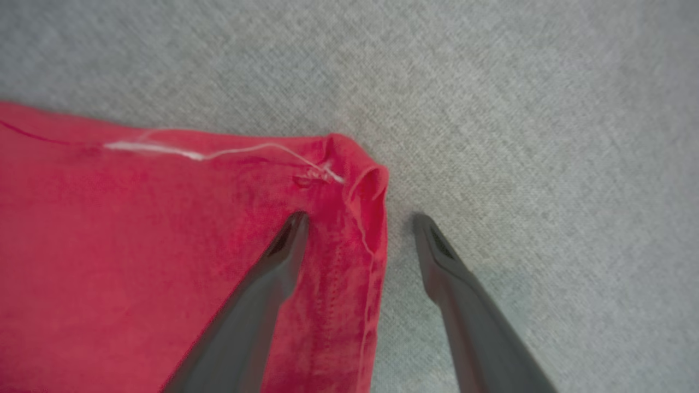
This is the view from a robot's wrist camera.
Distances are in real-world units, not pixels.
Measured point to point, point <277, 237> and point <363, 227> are 2.8 centimeters apart.
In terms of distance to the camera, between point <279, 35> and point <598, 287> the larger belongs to point <598, 287>.
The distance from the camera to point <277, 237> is 8.4 centimeters.
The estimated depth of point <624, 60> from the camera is 9.5 centimeters.
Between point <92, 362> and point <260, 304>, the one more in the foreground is point <260, 304>.
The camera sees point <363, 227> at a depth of 9.0 centimeters.
